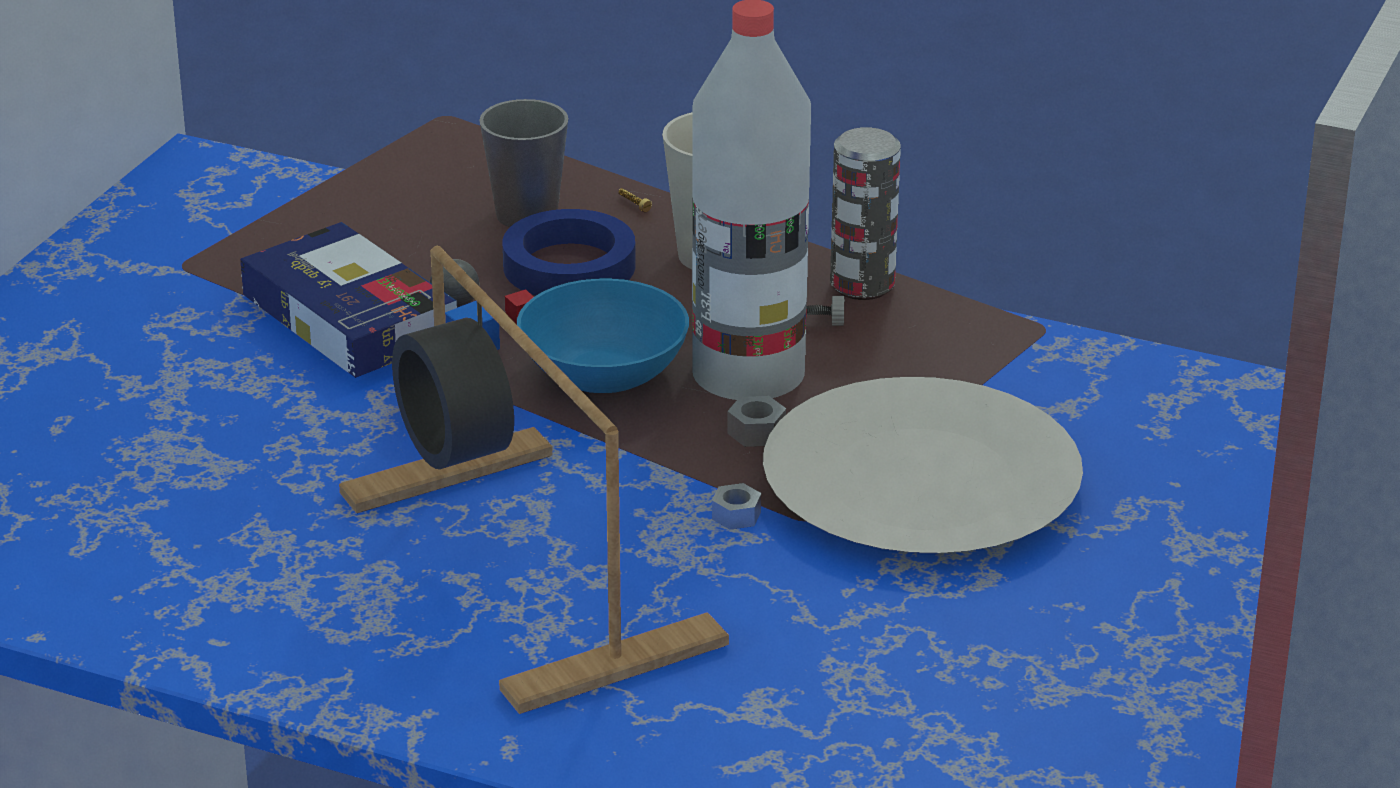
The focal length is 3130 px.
- how far is the bolt at column 642, row 204 from the surface at column 916, row 506 in real life
No need to be exact. Spell it out.
- forty-nine centimetres
- The bolt at column 642, row 204 or the surface at column 981, row 507, farther from camera?
- the bolt at column 642, row 204
- By what amount is the surface at column 210, row 67 deeper than the surface at column 304, row 675? No need to be exact. Spell it out.
- two hundred fifty-one centimetres
- What's the distance to the bottle at column 750, row 216 from the camera position? No need to be exact. Spell it out.
- two hundred thirty-two centimetres
- From the bottle at column 750, row 216, how far is the surface at column 709, row 266? No need to be exact. Spell it out.
- six centimetres
